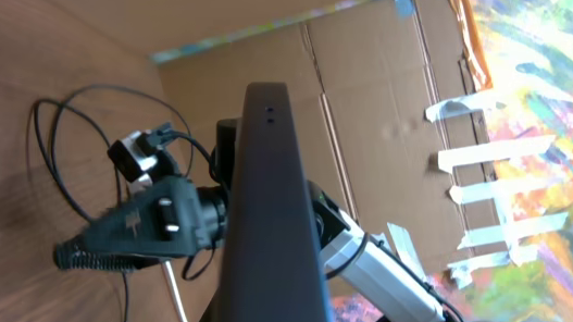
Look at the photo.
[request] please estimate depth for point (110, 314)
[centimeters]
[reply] 46.6 cm
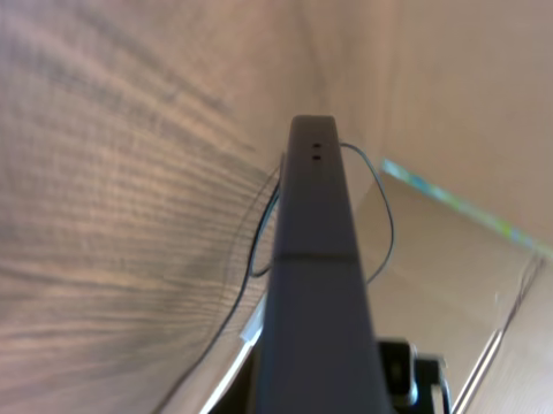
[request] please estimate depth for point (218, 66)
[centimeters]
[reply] 21.4 cm
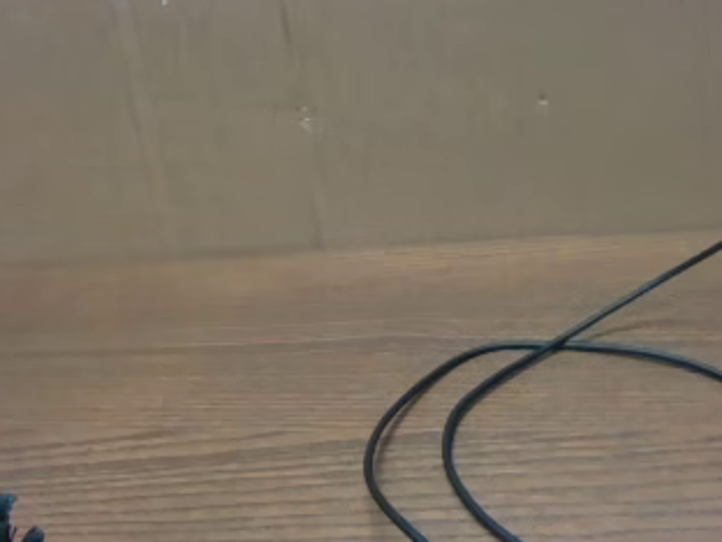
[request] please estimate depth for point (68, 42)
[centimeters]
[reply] 63.5 cm
